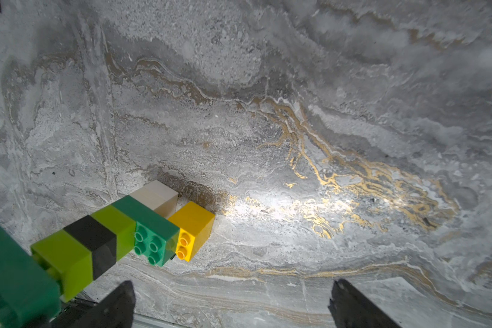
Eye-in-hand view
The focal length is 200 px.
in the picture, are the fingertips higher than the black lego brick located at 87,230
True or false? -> false
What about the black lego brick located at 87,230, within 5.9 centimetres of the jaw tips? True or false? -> false
